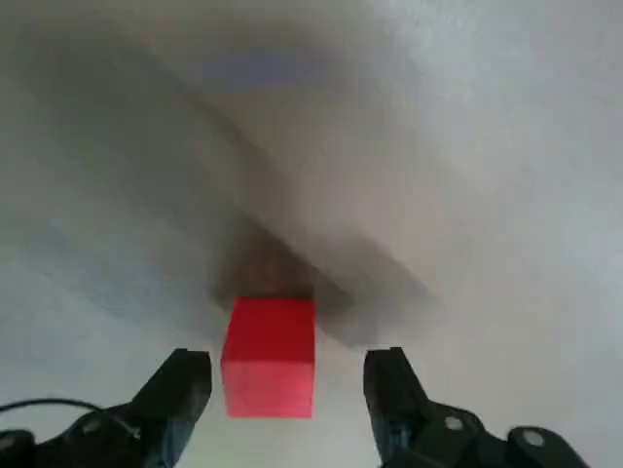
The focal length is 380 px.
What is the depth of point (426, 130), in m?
0.128
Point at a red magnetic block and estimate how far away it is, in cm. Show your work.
Pixel: (269, 353)
Opposite edges: (268, 298), (268, 416)
Apparent span = 416 - 298 = 118 px
Physical span ≈ 4.6 cm
Distance = focal length * physical span / apparent span = 380 * 4.6 / 118 = 14.8 cm
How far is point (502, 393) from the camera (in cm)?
20.2
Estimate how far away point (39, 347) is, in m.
0.178
